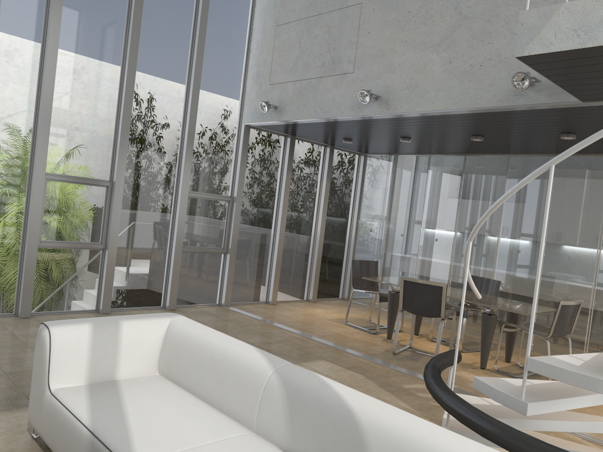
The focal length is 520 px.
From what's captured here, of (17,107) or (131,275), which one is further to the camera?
(131,275)

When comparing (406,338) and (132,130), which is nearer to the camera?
(132,130)

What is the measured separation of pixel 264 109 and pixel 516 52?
4.08 meters

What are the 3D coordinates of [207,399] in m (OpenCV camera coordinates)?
(-0.54, 0.99, 2.99)

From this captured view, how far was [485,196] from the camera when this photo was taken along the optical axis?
7.78 metres

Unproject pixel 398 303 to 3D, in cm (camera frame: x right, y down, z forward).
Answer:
(114, 91, 611)

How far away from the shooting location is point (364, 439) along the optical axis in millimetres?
2203

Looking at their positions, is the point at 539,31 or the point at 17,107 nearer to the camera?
the point at 539,31

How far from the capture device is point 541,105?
4.53 metres

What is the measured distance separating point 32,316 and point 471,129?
17.8ft

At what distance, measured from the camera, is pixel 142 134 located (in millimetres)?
6634

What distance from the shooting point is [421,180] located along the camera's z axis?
8611 mm

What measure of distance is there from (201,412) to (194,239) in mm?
4671

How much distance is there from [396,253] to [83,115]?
5.28 meters

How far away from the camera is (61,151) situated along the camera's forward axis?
5981 mm

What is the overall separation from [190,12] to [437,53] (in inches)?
136

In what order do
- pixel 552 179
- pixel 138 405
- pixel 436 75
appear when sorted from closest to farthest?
pixel 552 179 < pixel 138 405 < pixel 436 75

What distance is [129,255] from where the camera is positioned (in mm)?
6675

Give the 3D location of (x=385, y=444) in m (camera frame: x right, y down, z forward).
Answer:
(0.34, 0.89, 2.13)

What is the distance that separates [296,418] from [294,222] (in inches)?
244

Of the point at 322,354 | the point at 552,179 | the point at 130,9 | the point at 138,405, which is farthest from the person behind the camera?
the point at 130,9

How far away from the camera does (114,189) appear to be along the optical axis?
249 inches

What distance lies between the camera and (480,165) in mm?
7854
